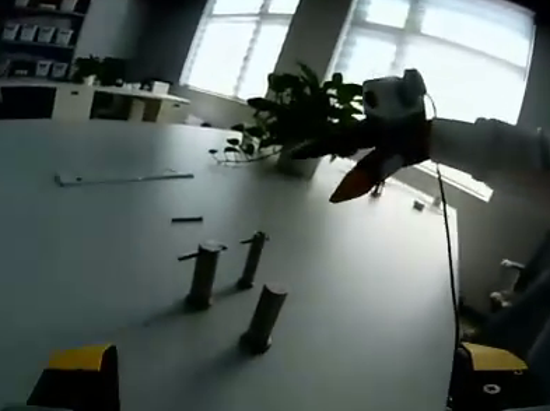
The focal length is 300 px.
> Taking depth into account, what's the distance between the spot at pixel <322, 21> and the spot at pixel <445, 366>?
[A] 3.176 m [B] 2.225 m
A
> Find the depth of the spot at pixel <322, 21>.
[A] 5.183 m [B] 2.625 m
B
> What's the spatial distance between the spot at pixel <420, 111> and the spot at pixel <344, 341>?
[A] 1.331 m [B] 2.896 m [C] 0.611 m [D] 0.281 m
D
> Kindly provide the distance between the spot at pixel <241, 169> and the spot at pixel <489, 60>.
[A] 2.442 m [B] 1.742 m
A
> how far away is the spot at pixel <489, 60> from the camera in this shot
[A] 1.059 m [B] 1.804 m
B
